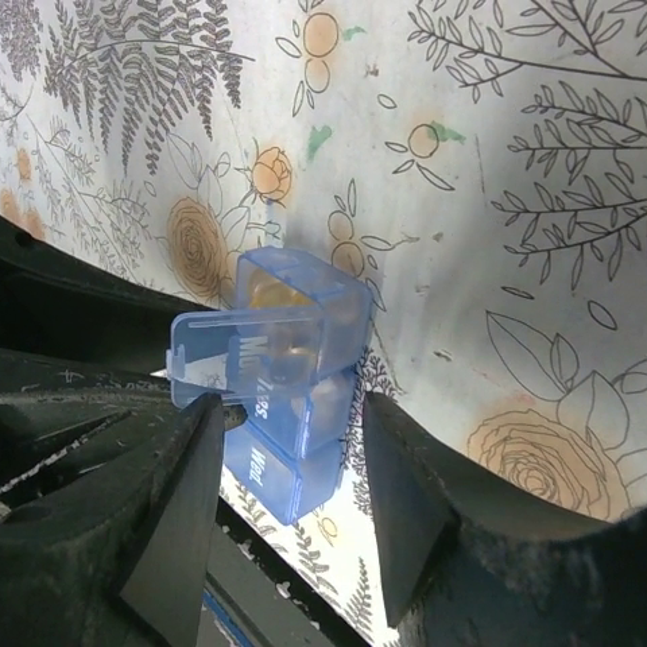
Question: How distant is the pill box at column 287, row 481 from the gripper fingertips? Answer in m. Number only.
Answer: 0.044

